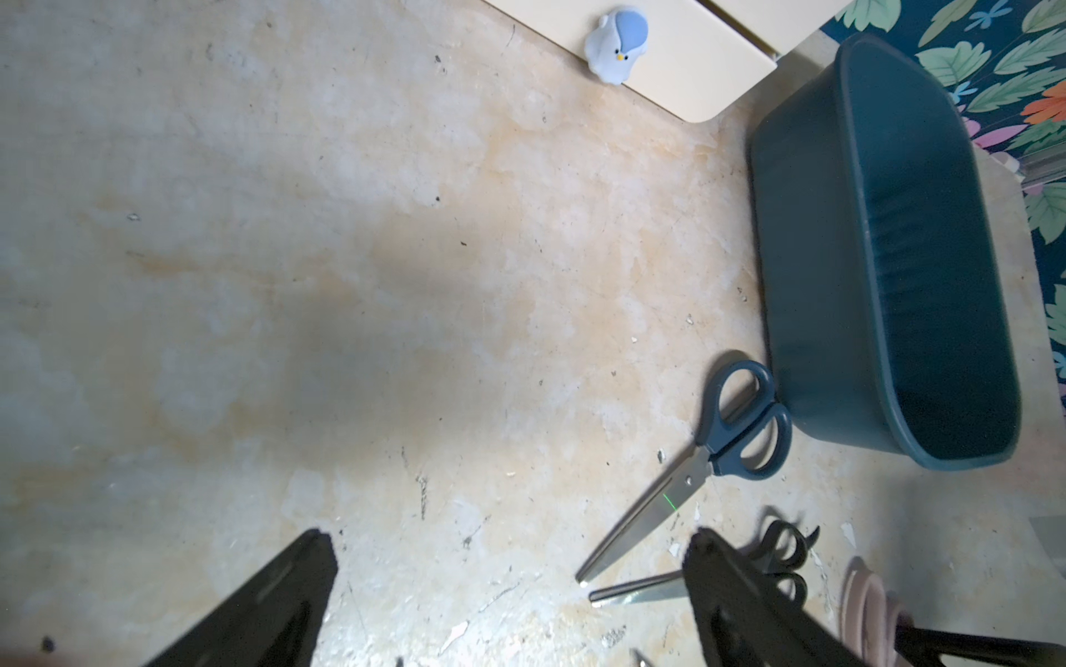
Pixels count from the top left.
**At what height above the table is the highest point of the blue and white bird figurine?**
4.2 cm

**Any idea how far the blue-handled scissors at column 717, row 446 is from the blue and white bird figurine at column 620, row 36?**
21.0 cm

